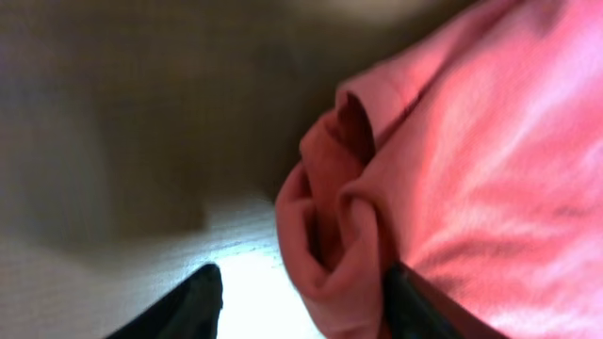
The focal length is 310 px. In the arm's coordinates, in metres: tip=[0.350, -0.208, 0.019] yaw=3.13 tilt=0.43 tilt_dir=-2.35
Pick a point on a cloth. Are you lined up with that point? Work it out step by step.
Cloth: at (445, 182)
Going straight down, the gripper lands at: (300, 278)
Error right in the image ≈ 0.065 m
Error up in the image ≈ 0.025 m
Image right, in the arm's axes = (cos(yaw), sin(yaw)) = (cos(3.13), sin(3.13)) = (-1.000, 0.012)
Image up, in the arm's axes = (-sin(yaw), cos(yaw)) = (-0.012, -1.000)
Move = error right × image right + error up × image up = 0.065 × (-1.000, 0.012) + 0.025 × (-0.012, -1.000) = (-0.065, -0.024) m
New position = tip + move = (0.350, -0.208) + (-0.065, -0.024) = (0.285, -0.232) m
Length of the move = √((-0.065)² + (-0.024)²) = 0.069 m
Lined up (within 0.02 m)? 0.069 ≥ 0.02, so no
